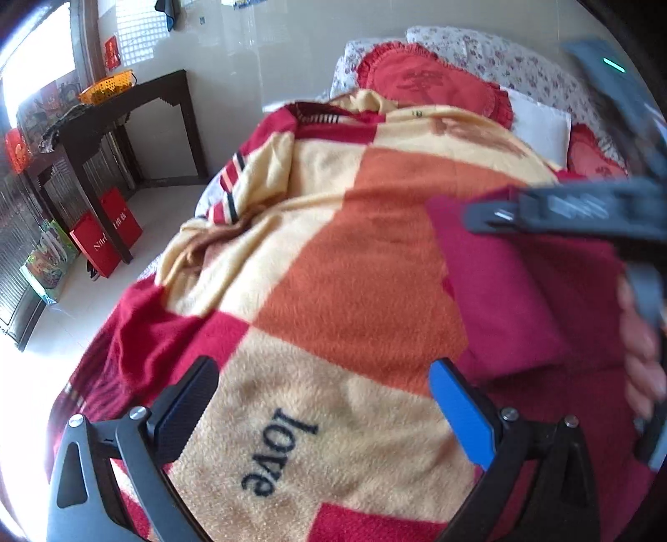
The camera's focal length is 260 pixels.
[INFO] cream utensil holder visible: 0
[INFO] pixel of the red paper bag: <104, 234>
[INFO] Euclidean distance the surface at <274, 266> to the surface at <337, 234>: 0.05 metres
